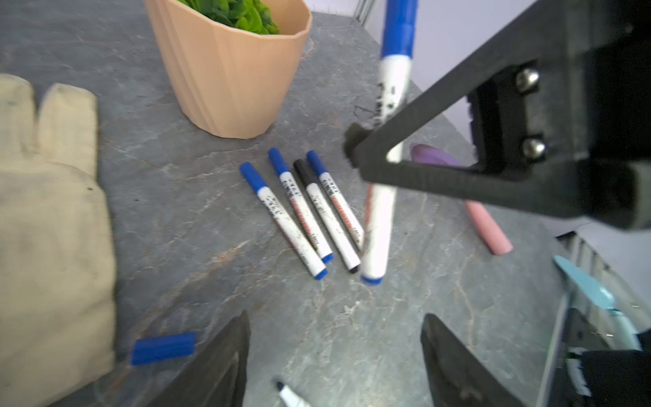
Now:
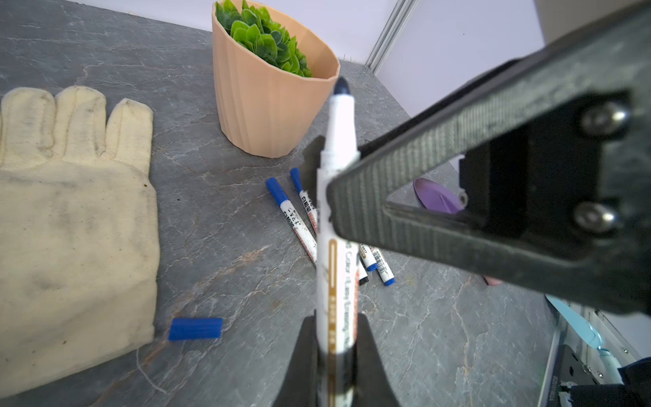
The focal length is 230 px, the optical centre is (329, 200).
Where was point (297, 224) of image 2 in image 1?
[278, 213]
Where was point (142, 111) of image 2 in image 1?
[81, 97]
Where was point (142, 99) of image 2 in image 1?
[83, 82]
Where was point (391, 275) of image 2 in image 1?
[387, 257]
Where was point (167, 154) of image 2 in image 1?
[118, 147]
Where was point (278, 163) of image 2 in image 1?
[255, 144]
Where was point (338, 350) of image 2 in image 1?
moved
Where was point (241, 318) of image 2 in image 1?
[218, 328]
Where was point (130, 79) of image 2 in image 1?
[65, 59]
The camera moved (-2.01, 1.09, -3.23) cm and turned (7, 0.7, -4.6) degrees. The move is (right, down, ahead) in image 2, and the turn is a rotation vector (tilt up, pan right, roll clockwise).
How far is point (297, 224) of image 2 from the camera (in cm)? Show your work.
In image 1: (278, 213)
Lens distortion: small
Without the rotation = (278, 213) rotated by (-7, -0.7, 4.6) degrees = (272, 237)
Parallax in x = 272 - 297 = -25 px
Pixels from centre = 272 - 329 = -57 px
Depth = (focal length * move right - pixels from centre * move ahead) / parallax = (230 * (-2.01) - (-57) * (-3.23)) / (-25) = (-462.3 - 184.11) / (-25) = -646.41 / (-25) = 25.9 cm
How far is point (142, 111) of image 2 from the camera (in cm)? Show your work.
In image 1: (81, 97)
Lens distortion: small
Without the rotation = (81, 97) rotated by (-7, -0.7, 4.6) degrees = (95, 110)
Parallax in x = 95 - 142 = -47 px
Pixels from centre = 95 - 329 = -234 px
Depth = (focal length * move right - pixels from centre * move ahead) / parallax = (230 * (-2.01) - (-234) * (-3.23)) / (-47) = (-462.3 - 755.82) / (-47) = -1218.12 / (-47) = 25.9 cm
